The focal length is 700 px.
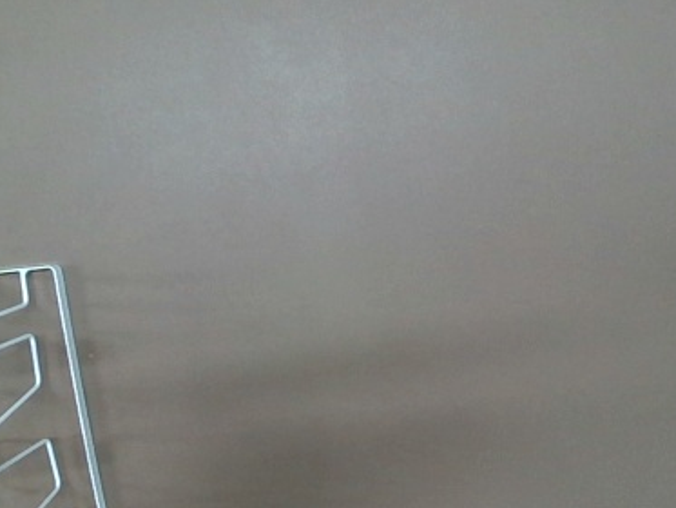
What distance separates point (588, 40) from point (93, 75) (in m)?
0.38

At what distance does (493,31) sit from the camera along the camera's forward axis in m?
0.55

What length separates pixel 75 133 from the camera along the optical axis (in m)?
0.55

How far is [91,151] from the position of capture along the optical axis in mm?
547

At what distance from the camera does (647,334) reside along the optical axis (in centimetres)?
57.0

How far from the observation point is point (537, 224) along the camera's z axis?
56.1 cm

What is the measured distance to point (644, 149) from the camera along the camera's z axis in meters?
0.56

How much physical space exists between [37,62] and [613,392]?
20.66 inches

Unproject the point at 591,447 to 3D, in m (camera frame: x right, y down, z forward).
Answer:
(0.212, 0.161, 0.576)

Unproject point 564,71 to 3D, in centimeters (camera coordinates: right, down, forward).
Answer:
(17.3, -13.8, 55.3)

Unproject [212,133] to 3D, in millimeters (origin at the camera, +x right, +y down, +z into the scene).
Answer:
(-96, -92, 549)

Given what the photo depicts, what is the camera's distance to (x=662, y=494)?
0.58 m

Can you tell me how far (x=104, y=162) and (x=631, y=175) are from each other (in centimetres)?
41.1

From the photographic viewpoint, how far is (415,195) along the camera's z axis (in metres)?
0.56

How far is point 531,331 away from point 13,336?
418 millimetres

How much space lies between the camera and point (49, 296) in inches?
21.82

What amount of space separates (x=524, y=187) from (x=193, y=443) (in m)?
0.34

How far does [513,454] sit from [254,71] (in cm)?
37.1
